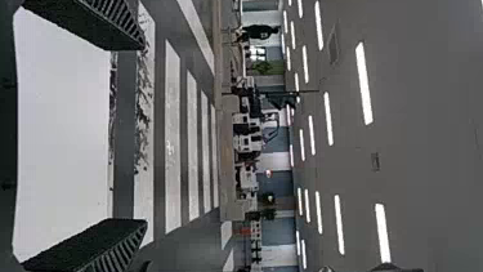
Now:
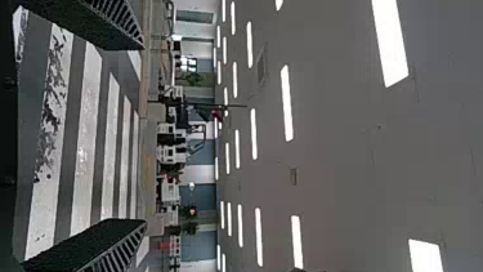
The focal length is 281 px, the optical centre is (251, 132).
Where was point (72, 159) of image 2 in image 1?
[162, 152]
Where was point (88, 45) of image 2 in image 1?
[167, 48]
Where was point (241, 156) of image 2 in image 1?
[316, 142]
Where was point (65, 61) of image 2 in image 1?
[150, 65]
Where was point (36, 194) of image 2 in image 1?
[137, 184]
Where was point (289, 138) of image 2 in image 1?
[368, 121]
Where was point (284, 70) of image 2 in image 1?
[358, 48]
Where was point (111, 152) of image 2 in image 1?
[193, 144]
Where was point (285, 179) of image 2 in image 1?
[366, 165]
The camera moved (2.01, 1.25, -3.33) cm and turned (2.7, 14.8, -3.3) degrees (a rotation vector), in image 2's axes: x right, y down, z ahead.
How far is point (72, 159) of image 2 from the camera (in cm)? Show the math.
In image 1: (162, 152)
Lens distortion: small
With the camera's turn undone = (162, 152) rotated by (-2.7, -14.8, 3.3) degrees = (71, 161)
Parallax in y = 161 − 159 = 2 px, too small to triangulate
Depth by eye ≈ 269.8 cm
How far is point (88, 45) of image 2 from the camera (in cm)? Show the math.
In image 1: (167, 48)
Lens distortion: small
With the camera's turn undone = (167, 48) rotated by (-2.7, -14.8, 3.3) degrees = (87, 46)
Parallax in x = 87 − 88 = -1 px, too small to triangulate
Depth by eye ≈ 310.5 cm
